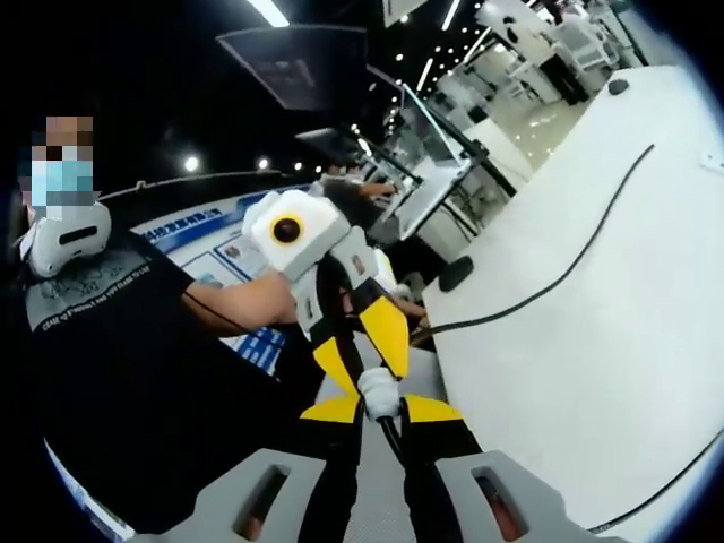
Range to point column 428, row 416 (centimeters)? ~8 centimeters
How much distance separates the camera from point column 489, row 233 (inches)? ~21 inches
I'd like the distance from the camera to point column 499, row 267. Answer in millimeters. ~414 millimeters
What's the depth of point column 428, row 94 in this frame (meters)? ~3.94 meters
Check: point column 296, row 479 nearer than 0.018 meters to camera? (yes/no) No
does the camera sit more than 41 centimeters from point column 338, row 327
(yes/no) No
